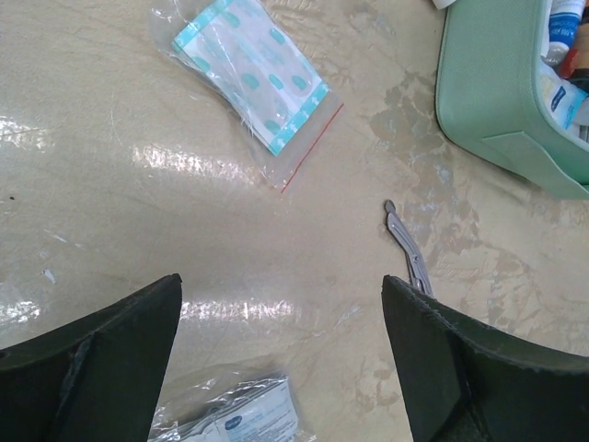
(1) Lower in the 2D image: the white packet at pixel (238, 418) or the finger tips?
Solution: the white packet at pixel (238, 418)
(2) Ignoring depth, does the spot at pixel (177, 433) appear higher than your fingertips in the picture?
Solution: no
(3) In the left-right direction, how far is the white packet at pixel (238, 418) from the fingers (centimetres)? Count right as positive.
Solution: -2.9
